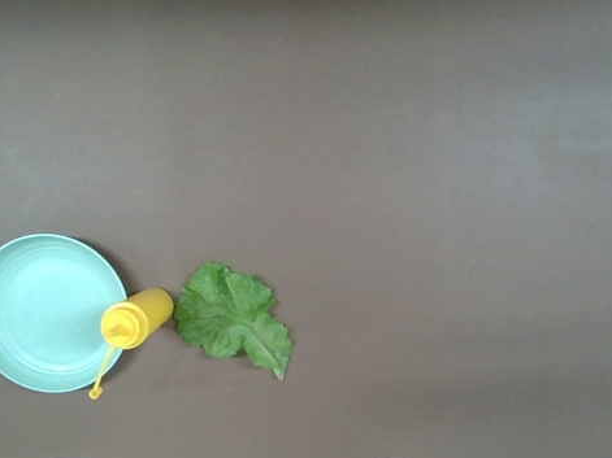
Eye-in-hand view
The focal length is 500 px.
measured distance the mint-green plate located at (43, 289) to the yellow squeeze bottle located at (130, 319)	0.210 metres
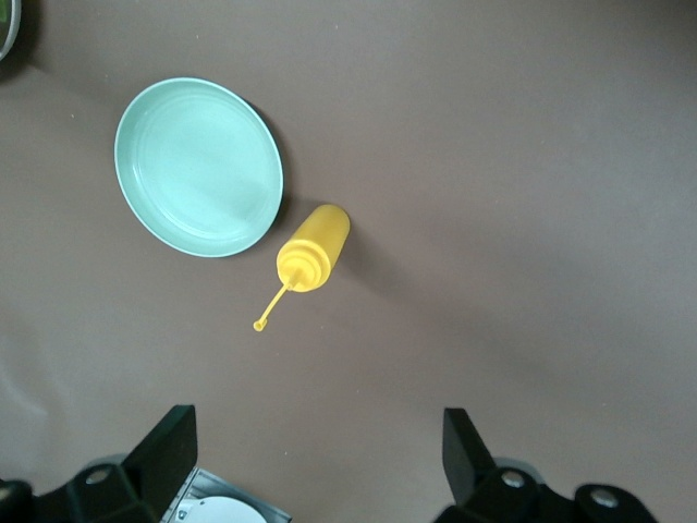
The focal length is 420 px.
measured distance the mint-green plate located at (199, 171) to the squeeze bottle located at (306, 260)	0.220 metres
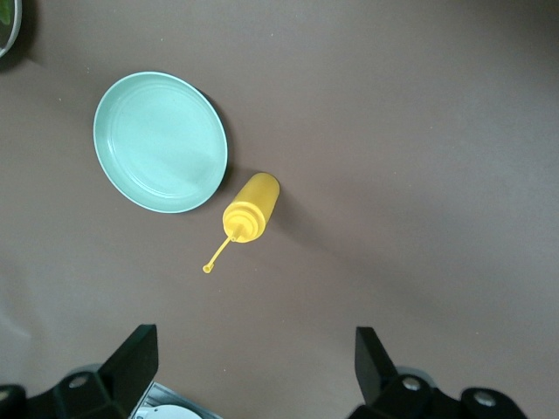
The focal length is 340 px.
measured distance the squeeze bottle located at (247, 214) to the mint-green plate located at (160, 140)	0.219 metres
